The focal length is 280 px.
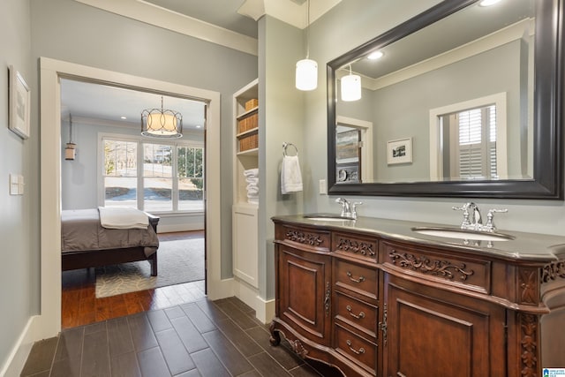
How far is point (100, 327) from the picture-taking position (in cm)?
235

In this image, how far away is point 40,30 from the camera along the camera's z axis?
86.7 inches

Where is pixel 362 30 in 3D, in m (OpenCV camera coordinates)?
(0.61, -1.21, 2.14)

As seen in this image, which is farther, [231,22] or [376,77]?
[231,22]

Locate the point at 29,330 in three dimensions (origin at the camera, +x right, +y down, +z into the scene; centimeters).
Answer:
(-185, 104, 204)

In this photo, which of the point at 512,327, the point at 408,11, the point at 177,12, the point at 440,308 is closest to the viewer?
the point at 512,327

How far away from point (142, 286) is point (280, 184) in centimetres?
220

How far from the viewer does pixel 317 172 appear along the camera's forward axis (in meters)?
2.54

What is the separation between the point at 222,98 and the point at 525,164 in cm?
264

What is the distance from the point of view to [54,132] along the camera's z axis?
2.25 meters

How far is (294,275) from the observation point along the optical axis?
1937 mm

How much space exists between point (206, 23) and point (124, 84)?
1.06 metres

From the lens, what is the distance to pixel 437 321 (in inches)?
44.4

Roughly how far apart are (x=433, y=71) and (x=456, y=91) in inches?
8.5

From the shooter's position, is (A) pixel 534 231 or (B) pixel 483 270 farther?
(A) pixel 534 231

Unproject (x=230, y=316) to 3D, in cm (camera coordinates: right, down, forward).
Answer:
(-47, 118, 257)

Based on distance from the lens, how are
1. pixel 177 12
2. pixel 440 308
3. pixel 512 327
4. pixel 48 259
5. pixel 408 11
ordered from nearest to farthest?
pixel 512 327 < pixel 440 308 < pixel 408 11 < pixel 48 259 < pixel 177 12

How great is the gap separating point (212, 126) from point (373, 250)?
2201 mm

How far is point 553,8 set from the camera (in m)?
1.23

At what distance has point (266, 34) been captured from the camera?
246 centimetres

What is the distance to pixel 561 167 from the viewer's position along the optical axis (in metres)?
1.21

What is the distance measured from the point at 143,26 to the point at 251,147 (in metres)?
1.49

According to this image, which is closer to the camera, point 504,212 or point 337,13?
point 504,212
